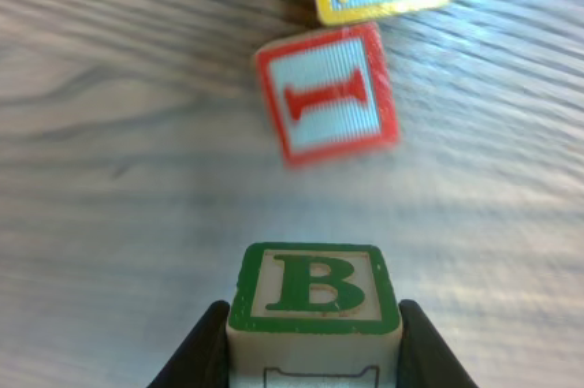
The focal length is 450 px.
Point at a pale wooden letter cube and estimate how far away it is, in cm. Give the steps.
Location: (315, 321)
Edge pixels: (227, 329), (401, 329)
Size in the image = 401 - 227 = 174 px
Physical size: about 3.0 cm
Distance from the camera = focal length * physical size / size in the image = 450 * 3.0 / 174 = 7.8 cm
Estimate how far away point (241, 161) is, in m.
0.145
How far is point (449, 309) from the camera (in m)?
0.162
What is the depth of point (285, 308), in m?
0.083
